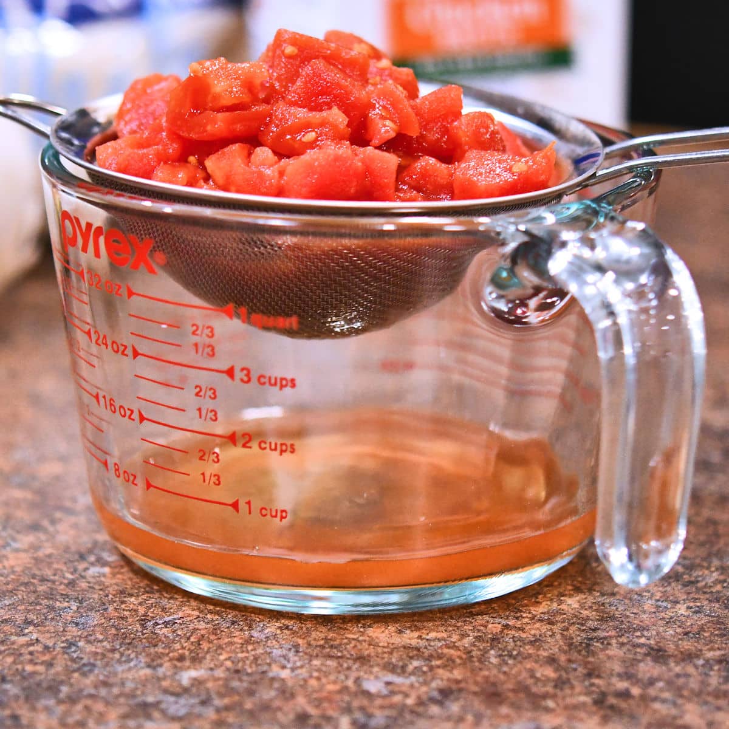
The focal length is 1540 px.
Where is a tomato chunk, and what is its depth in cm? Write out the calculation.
Pixel: (208, 119)
Edge pixels: (169, 104), (259, 127)
Apparent size = √((259 - 169)² + (127 - 104)²) = 93 px
True size ≈ 2.5 cm
Depth = focal length × true size / apparent size = 1540 × 2.5 / 93 = 41.4 cm
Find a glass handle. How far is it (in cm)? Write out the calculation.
Pixel: (630, 370)
Edge pixels: (590, 201), (668, 568)
Apparent size = √((668 - 590)² + (568 - 201)²) = 375 px
True size ≈ 8.9 cm
Depth = focal length × true size / apparent size = 1540 × 8.9 / 375 = 36.5 cm
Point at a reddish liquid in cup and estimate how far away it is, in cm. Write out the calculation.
Pixel: (353, 503)
Edge pixels: (98, 511), (590, 503)
Apparent size = √((590 - 98)² + (511 - 503)²) = 492 px
True size ≈ 13.4 cm
Depth = focal length × true size / apparent size = 1540 × 13.4 / 492 = 41.9 cm
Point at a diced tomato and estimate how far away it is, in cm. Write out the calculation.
Pixel: (308, 51)
Edge pixels: (270, 57), (369, 61)
Apparent size = √((369 - 270)² + (61 - 57)²) = 99 px
True size ≈ 2.7 cm
Depth = focal length × true size / apparent size = 1540 × 2.7 / 99 = 42.0 cm
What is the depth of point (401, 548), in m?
0.408
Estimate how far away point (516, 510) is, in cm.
41.8
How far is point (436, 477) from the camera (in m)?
0.422
